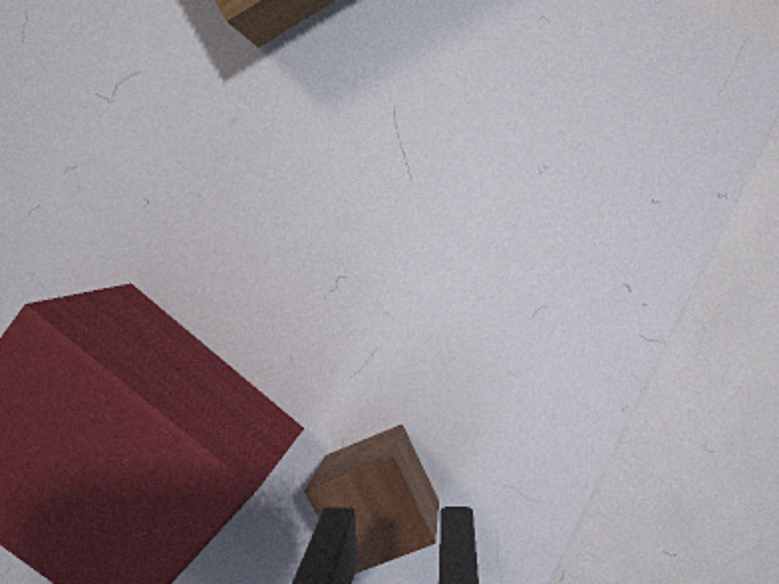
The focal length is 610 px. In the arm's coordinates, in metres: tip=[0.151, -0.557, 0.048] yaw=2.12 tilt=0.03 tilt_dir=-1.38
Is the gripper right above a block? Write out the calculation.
Block: pixel (380, 495)
Spot straight below the gripper: (424, 412)
Gap right in the picture ≈ -0.011 m
Gap up in the picture ≈ -0.016 m
Picture right, in the arm's axes = (cos(yaw), sin(yaw)) = (cos(2.12), sin(2.12)) = (-0.522, 0.853)
Picture up, in the arm's axes = (-sin(yaw), cos(yaw)) = (-0.853, -0.522)
Move = gap right × picture right + gap up × picture up = -0.011 × (-0.522, 0.853) + (-0.016) × (-0.853, -0.522) = (0.019, -0.001) m
New position = tip + move = (0.151, -0.557) + (0.019, -0.001) = (0.170, -0.558) m
Length of the move = √(0.019² + (-0.001)²) = 0.019 m
Lined up (within 0.02 m)? 0.019 < 0.02, so yes
